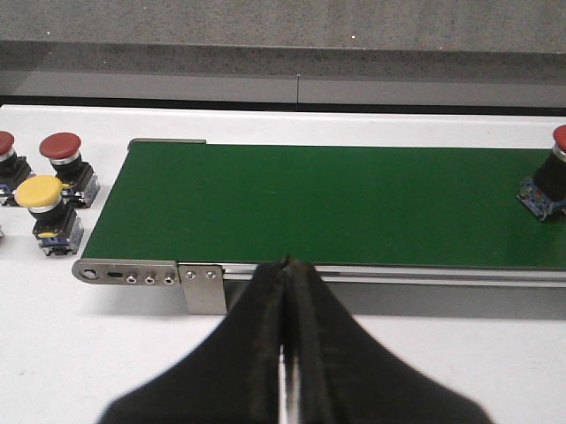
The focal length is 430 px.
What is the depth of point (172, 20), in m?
0.585
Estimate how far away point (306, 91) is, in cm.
58.8
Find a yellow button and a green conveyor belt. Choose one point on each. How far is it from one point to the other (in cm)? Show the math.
Yellow button: at (38, 192), depth: about 37.8 cm
Green conveyor belt: at (186, 202), depth: about 37.9 cm
Offset across the image: about 12.7 cm
Depth offset = 37.9 - 37.8 = 0.1 cm
Distance = sqrt(offset across the image^2 + depth offset^2) = sqrt(12.7^2 + 0.1^2) = 12.7 cm
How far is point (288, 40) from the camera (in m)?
0.549
